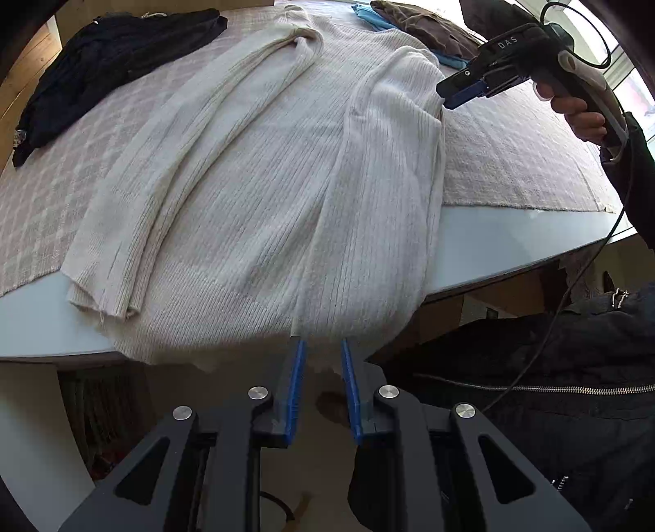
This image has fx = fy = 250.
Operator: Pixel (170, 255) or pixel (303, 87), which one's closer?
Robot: pixel (170, 255)
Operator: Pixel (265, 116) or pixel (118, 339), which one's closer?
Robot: pixel (118, 339)
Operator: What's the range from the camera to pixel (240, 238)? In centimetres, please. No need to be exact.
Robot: about 14 cm
